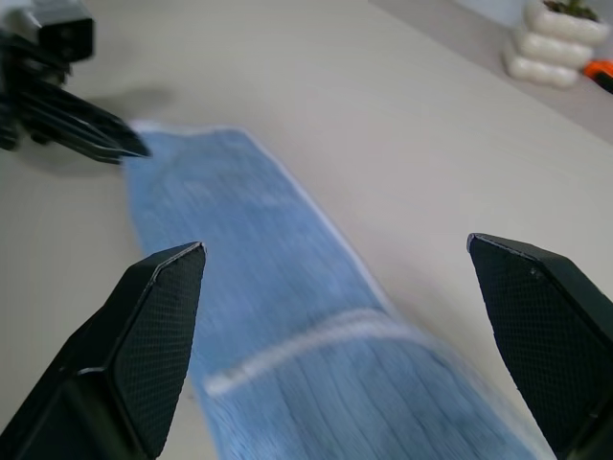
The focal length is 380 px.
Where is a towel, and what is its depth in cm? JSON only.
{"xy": [309, 369], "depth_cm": 17.9}
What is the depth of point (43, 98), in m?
0.238
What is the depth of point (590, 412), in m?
0.061
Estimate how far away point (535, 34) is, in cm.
46.4
